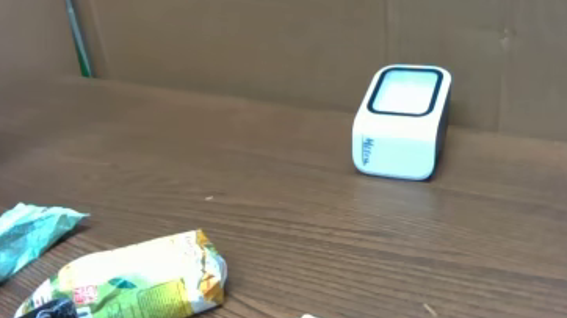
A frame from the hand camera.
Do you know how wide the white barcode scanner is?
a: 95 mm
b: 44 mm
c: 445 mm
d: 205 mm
a
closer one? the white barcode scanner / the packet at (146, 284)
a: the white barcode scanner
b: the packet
b
